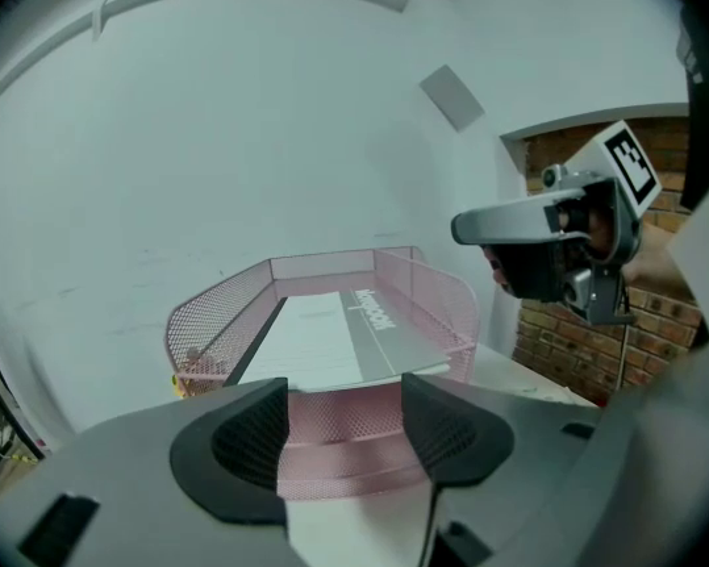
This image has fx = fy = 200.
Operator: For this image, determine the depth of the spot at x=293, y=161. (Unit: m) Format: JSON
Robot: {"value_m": 0.448}
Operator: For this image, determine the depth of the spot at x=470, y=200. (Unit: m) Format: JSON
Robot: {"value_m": 0.638}
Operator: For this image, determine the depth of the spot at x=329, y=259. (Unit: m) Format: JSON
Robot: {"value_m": 0.413}
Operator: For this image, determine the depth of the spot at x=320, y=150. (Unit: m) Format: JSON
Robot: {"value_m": 0.466}
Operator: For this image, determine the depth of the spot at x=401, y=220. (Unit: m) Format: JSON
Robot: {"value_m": 0.593}
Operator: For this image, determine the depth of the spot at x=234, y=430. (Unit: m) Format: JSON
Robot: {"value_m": 0.049}
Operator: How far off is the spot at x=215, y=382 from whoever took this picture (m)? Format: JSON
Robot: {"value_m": 0.116}
